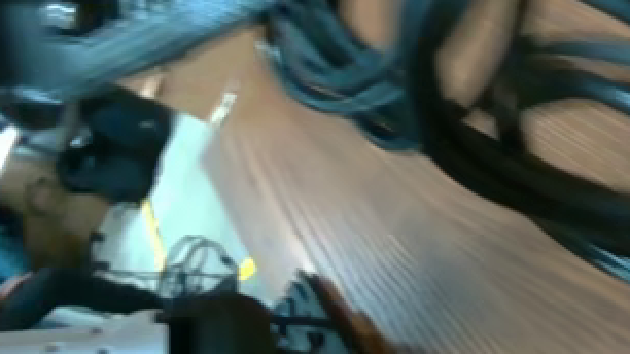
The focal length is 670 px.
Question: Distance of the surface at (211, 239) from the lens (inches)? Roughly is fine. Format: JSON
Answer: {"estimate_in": 114}

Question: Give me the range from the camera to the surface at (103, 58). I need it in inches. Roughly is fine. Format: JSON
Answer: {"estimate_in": 6}

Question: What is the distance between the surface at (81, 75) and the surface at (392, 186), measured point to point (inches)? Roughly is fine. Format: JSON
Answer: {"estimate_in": 18}

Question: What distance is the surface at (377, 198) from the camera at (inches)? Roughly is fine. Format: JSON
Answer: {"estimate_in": 23}

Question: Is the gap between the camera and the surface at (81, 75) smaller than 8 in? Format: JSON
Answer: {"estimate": true}

